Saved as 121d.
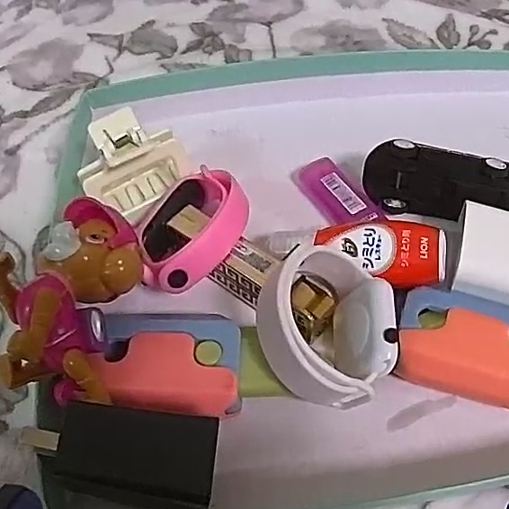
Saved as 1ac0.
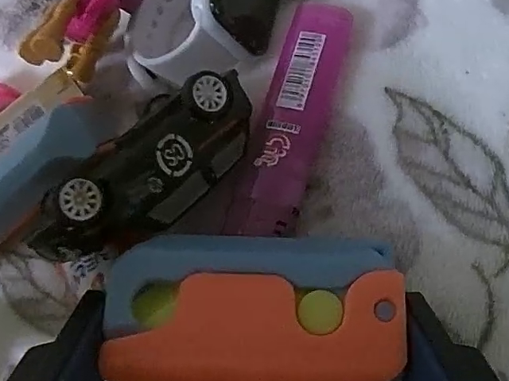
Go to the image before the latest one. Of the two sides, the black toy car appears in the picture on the right.
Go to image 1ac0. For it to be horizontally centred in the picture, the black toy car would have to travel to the right.
